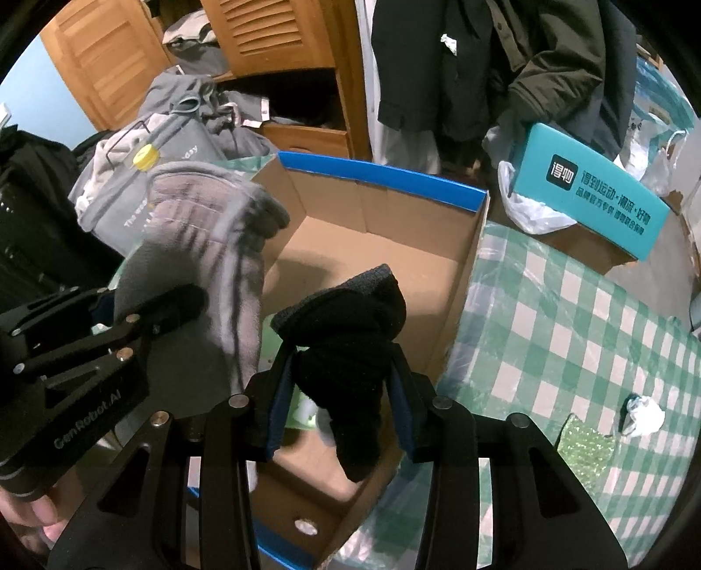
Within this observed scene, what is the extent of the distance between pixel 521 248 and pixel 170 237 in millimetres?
334

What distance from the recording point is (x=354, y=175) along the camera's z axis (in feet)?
0.81

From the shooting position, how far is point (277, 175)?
284 millimetres

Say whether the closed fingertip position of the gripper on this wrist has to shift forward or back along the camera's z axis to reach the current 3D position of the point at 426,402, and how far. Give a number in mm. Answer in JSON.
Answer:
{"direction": "back", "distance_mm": 53}

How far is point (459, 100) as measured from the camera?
14.47 inches

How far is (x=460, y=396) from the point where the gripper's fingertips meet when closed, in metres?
0.15

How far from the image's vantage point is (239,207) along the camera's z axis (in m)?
0.13

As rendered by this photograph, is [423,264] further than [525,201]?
No

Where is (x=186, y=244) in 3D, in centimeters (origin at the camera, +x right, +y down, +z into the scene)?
(-7.7, -2.0, 12.1)

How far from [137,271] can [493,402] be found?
29.1 centimetres

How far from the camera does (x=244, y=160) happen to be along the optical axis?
0.53m

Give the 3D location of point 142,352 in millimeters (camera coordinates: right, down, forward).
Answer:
(-74, 26, 80)

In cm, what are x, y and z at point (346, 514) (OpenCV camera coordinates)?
(0.7, 21.5, 18.3)

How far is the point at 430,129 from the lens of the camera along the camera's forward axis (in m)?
0.44

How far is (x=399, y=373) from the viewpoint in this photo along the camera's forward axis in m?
0.09

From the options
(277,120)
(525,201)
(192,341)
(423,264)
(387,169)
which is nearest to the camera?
(192,341)

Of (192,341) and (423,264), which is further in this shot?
(423,264)

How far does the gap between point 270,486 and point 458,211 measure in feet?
1.00

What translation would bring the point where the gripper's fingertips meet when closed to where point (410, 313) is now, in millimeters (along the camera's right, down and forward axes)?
(72, -6, 142)

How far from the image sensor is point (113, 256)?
1.550 feet

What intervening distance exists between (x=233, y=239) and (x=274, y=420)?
9.6 centimetres

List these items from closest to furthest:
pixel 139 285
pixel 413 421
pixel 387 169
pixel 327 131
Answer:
pixel 413 421 → pixel 139 285 → pixel 387 169 → pixel 327 131

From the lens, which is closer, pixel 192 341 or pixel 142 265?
pixel 142 265

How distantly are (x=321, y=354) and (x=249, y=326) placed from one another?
66 mm

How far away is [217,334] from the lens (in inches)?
5.33

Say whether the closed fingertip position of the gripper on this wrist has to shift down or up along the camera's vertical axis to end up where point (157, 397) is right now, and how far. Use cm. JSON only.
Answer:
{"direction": "down", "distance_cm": 2.0}

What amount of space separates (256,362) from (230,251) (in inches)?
2.66
